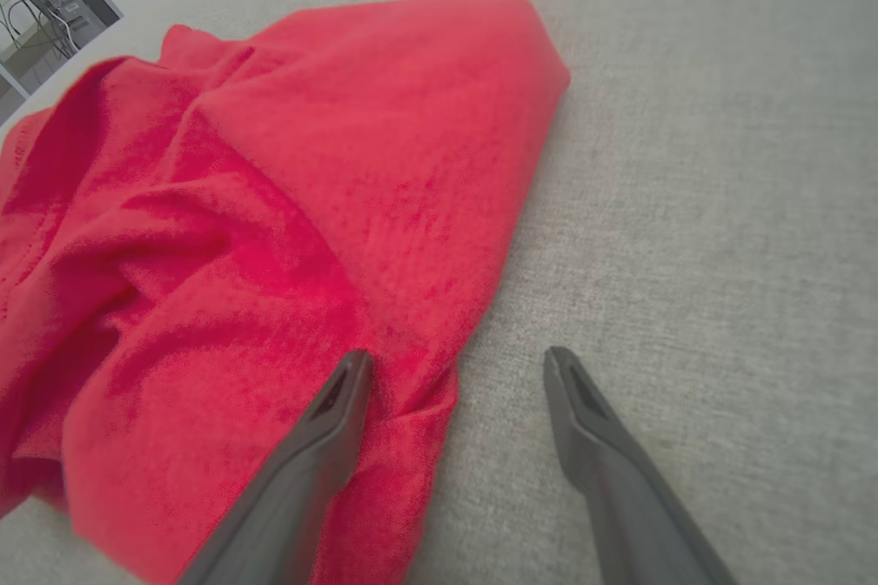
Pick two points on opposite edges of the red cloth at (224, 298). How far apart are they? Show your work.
Actual size: about 16.3 cm
Edge pixels: (136, 573), (318, 10)
Apparent size = sqrt((318 - 136)^2 + (573 - 10)^2) = 592 px
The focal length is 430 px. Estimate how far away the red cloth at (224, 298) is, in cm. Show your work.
Depth = focal length * actual size / apparent size = 430 * 16.3 / 592 = 11.8 cm
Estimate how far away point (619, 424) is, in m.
0.08
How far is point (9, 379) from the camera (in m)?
0.11
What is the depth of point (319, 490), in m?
0.07
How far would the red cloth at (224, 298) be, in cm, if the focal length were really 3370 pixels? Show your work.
Depth = focal length * actual size / apparent size = 3370 * 16.3 / 592 = 92.8 cm
